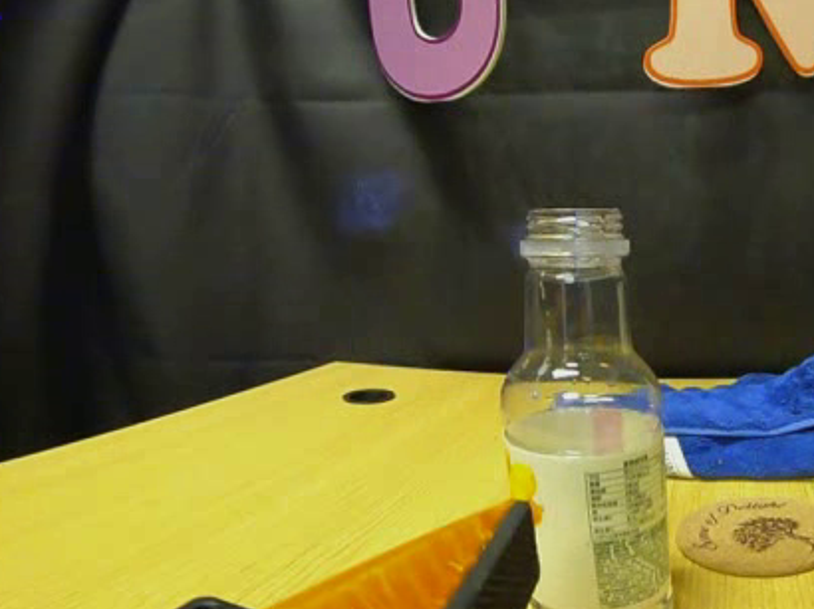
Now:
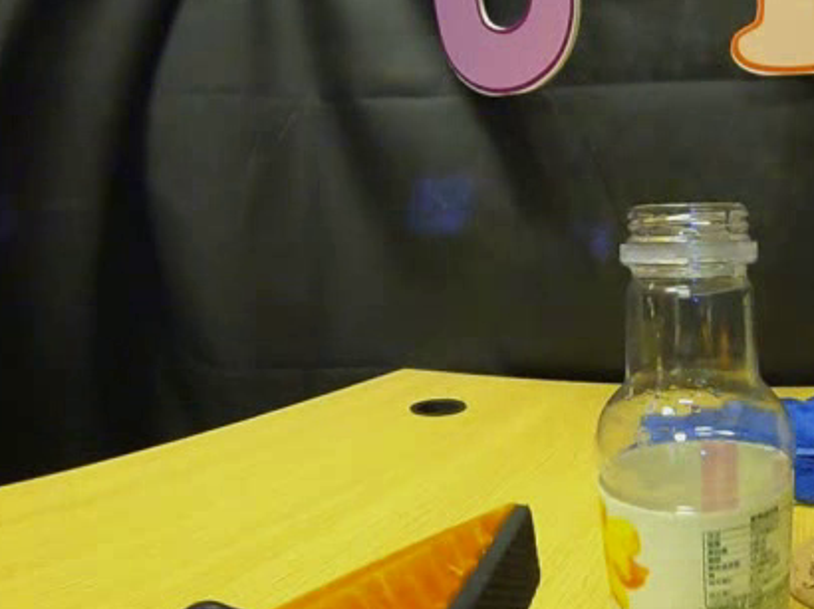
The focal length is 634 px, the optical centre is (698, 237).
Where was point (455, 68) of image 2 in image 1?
[388, 74]
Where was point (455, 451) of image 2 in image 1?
[385, 435]
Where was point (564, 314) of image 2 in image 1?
[485, 310]
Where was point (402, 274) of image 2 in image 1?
[333, 270]
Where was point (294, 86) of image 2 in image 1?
[235, 88]
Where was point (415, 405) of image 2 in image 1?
[347, 394]
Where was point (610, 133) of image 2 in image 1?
[531, 140]
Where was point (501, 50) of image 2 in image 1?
[431, 58]
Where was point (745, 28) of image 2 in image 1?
[657, 43]
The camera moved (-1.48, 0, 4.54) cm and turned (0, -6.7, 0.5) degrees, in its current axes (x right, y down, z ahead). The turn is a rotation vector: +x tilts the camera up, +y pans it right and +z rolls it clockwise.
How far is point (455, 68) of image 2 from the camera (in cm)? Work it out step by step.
In image 1: (388, 74)
Lens distortion: too large to triangulate
Depth by eye ≈ 60.5 cm
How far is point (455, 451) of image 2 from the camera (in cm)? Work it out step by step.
In image 1: (385, 435)
Lens distortion: too large to triangulate
Depth by eye ≈ 44.6 cm
